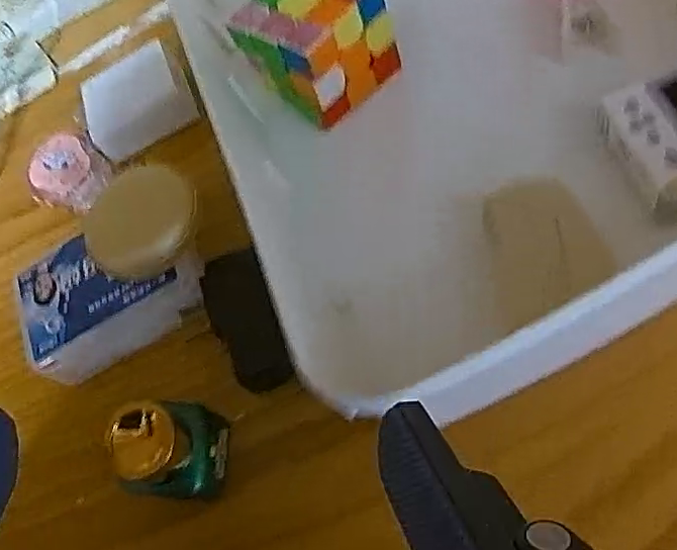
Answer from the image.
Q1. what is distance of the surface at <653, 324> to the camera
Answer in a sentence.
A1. Relative to the camera, the surface at <653, 324> sits at a depth of 22.5 cm.

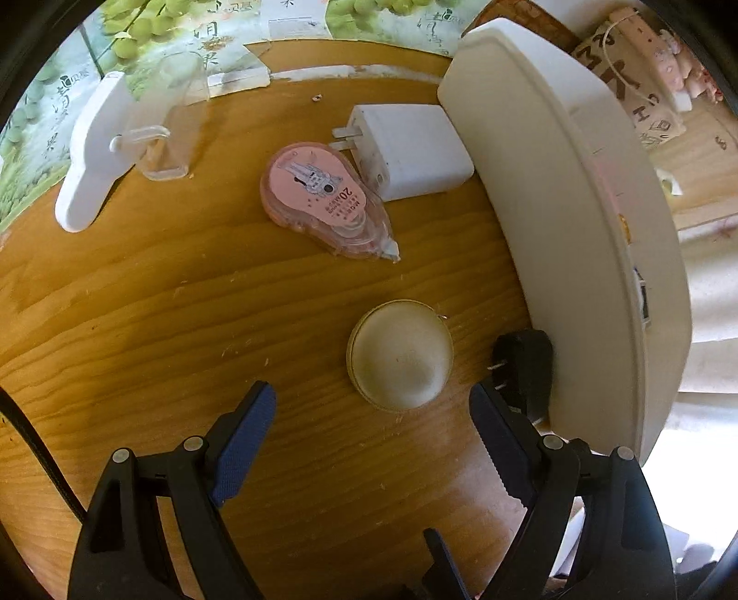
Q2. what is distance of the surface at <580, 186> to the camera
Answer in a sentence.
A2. Relative to the camera, the surface at <580, 186> sits at a depth of 10.1 cm.

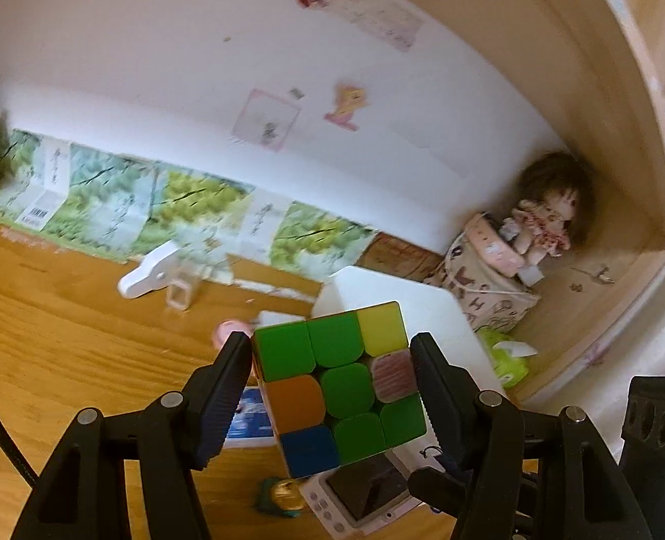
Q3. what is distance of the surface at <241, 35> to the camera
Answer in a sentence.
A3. Relative to the camera, the surface at <241, 35> sits at a depth of 28.3 cm.

